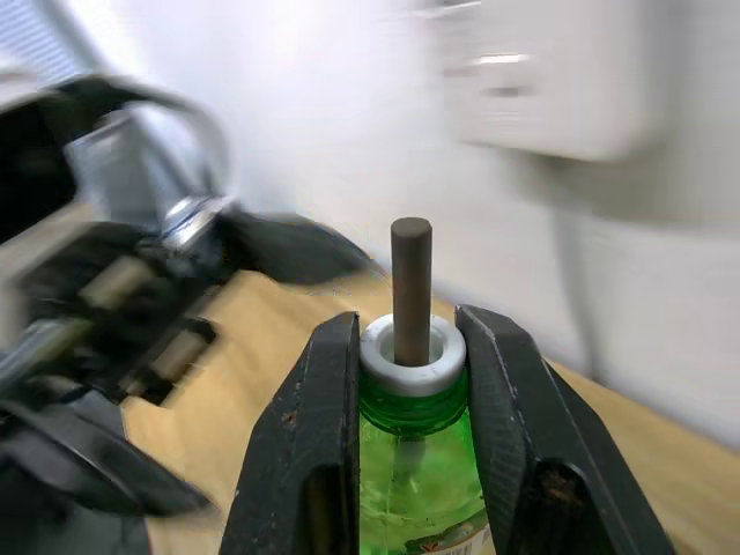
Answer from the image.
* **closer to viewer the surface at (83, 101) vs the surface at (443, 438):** surface at (443, 438)
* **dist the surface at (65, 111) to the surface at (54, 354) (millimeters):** 68
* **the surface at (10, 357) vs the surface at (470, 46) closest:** surface at (10, 357)
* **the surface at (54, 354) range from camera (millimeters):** 121
